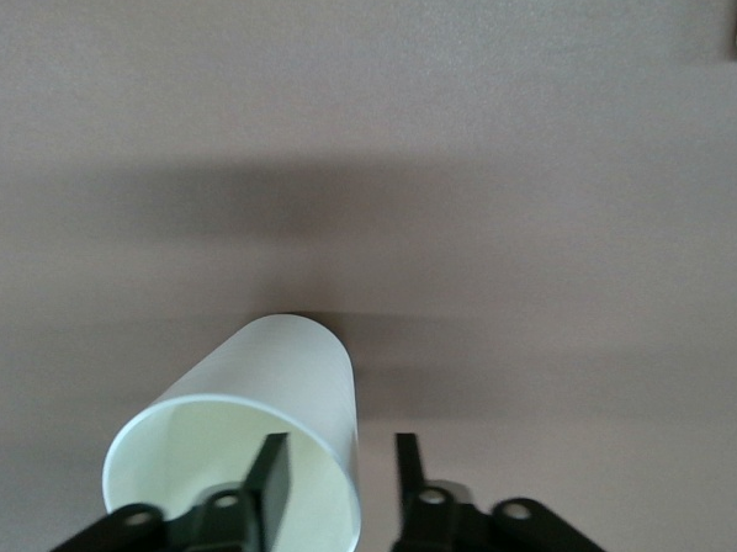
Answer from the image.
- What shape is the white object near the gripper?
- It is a hollow, round tube shape with an open end, like a cylinder.
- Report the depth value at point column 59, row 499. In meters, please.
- 0.235 meters
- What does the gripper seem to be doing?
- Probably grasping a cup by its rim
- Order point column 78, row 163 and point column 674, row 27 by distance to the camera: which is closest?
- Point column 674, row 27
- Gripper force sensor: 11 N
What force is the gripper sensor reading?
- 11 N
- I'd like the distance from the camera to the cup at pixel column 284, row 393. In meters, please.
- 0.136 meters
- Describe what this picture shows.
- A white, open-ended cylindrical object, possibly a cup, is by the black fingers of a gripper, against a plain greyish surface.
